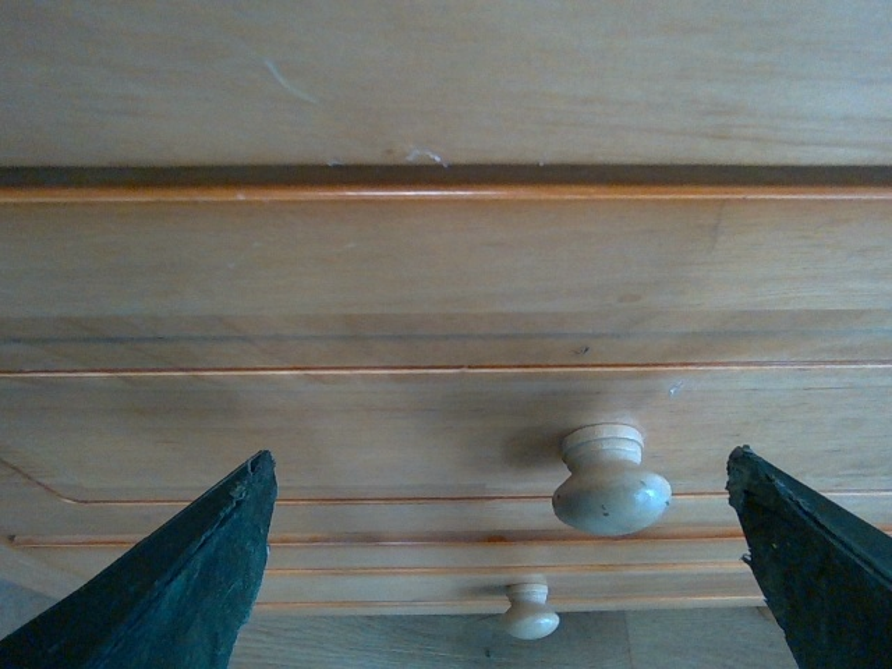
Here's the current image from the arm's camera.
Q1. Judging by the image, how wide do you think the round wooden knob located at 611,498 is?
A1. About 0.020 meters

Q2. what depth is the round wooden knob located at 611,498 at
A2. About 0.113 meters

